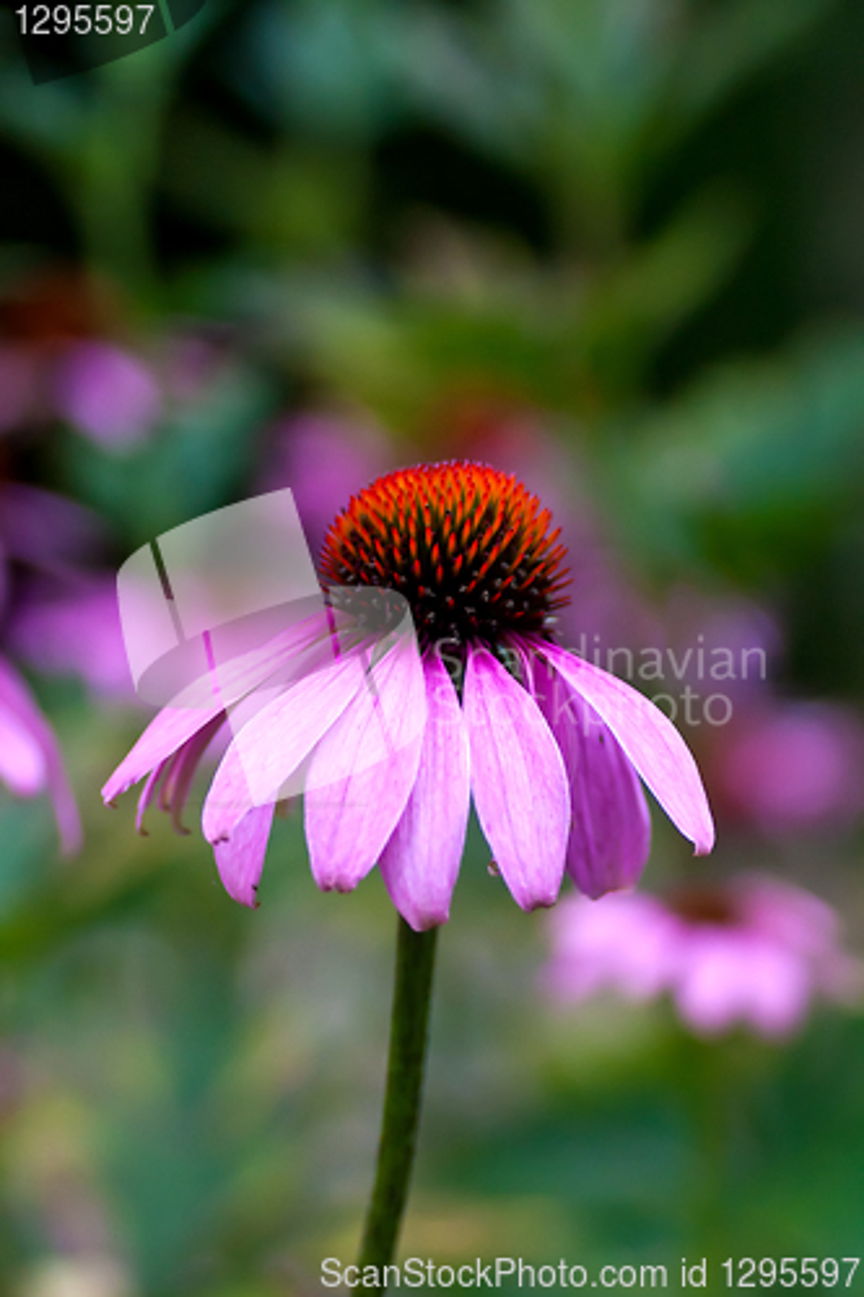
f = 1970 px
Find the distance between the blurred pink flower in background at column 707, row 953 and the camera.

50.1 centimeters.

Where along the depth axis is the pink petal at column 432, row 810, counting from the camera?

23.9 centimeters.

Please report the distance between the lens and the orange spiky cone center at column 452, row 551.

29.4 centimeters.

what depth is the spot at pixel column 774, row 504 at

59.1 centimeters.

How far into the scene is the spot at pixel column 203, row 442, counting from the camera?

62.9 centimeters.

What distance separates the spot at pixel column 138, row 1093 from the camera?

57.6 centimeters.

